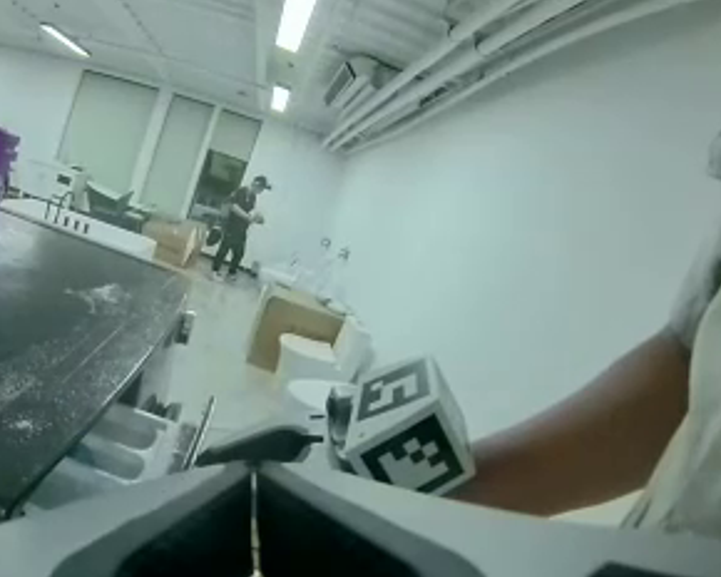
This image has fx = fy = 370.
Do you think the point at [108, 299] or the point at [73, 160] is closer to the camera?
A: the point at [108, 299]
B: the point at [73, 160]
A
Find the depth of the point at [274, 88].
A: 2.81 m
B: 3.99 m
B
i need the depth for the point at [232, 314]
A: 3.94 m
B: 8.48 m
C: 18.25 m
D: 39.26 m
A
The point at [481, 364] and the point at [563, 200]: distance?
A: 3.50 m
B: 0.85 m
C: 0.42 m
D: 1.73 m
B
